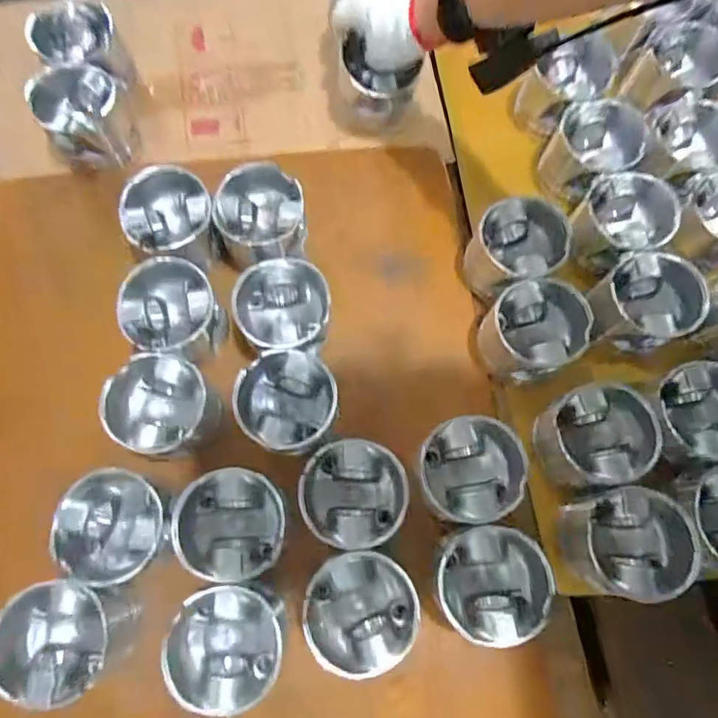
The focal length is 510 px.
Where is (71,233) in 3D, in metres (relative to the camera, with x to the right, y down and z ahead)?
(-0.317, -0.139, 0.567)

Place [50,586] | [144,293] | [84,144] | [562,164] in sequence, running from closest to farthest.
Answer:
[50,586]
[144,293]
[84,144]
[562,164]

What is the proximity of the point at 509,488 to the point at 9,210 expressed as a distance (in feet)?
1.825

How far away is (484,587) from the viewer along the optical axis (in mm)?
430

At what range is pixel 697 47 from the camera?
1.851 ft

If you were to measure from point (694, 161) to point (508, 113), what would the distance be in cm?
22.0

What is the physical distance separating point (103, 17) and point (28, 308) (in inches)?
12.64

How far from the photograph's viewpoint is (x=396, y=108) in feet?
1.816

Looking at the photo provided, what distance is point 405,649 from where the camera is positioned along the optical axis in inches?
15.45

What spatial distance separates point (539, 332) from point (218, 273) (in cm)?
34.5

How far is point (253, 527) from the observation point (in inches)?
17.66

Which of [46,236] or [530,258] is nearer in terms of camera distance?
[530,258]

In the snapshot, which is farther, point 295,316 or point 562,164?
point 562,164

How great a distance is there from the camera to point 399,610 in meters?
0.422

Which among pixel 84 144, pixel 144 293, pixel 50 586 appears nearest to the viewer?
pixel 50 586

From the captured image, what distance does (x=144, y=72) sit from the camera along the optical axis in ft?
1.888

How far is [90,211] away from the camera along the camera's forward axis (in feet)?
1.874

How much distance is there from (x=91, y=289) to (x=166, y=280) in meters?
0.188

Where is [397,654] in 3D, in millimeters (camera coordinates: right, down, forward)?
(29, 224, 389)

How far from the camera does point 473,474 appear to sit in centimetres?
44.9

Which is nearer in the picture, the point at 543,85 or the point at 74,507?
the point at 74,507

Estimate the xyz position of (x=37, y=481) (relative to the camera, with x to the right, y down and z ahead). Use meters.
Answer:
(-0.370, 0.141, 0.591)
